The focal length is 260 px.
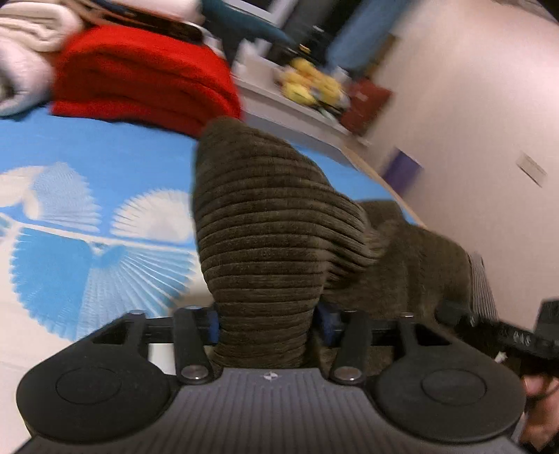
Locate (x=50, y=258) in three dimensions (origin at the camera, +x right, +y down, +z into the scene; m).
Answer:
(-0.276, 0.031, 0.234)

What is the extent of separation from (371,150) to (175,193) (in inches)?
54.42

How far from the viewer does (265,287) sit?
11.8 centimetres

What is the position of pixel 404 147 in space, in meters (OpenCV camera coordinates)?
(0.833, -0.546, 1.433)

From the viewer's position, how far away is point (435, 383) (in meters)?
0.049

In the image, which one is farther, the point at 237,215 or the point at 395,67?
the point at 395,67

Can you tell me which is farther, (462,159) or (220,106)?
(462,159)

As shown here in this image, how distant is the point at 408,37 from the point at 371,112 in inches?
26.65

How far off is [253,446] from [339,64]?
199.3cm

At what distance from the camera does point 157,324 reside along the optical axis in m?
0.087

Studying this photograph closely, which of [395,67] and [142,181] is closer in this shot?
[142,181]

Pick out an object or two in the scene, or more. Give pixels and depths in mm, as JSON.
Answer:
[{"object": "dark brown corduroy pants", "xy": [265, 238], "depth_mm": 120}, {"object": "pink wall", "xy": [471, 122], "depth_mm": 1029}]

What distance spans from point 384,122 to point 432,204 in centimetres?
56.8

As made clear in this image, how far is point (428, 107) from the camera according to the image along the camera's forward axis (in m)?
1.260

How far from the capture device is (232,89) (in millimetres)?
644

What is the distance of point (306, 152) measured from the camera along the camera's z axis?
1054 millimetres

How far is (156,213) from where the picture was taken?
393mm

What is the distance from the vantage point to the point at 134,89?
50.9 cm
